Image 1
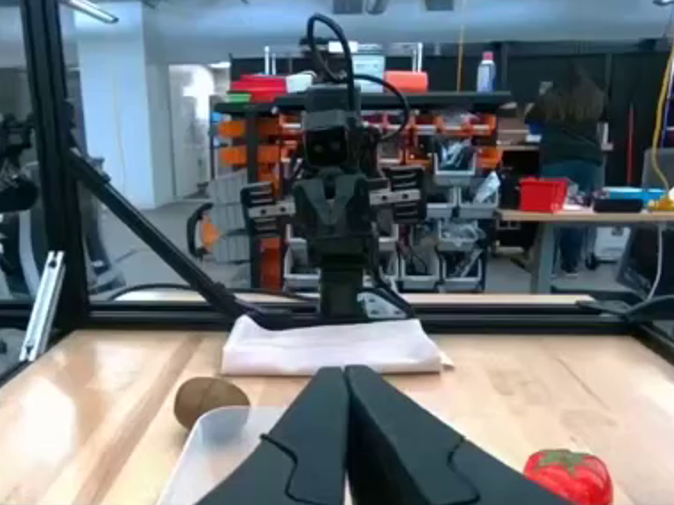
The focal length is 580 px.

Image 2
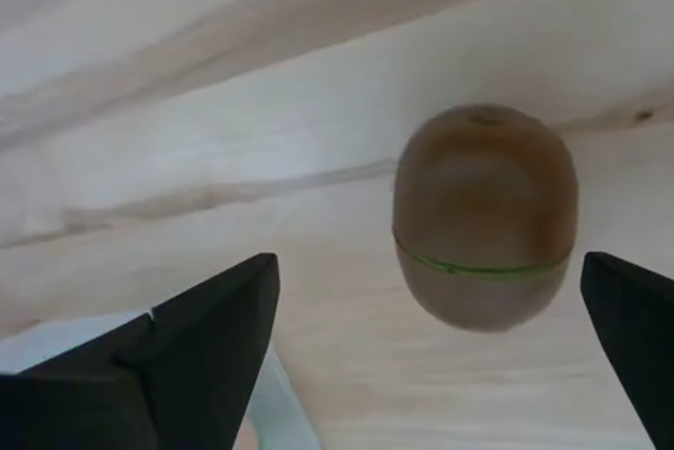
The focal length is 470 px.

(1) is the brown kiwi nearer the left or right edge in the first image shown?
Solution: Left
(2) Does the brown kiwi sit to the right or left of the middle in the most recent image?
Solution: Right
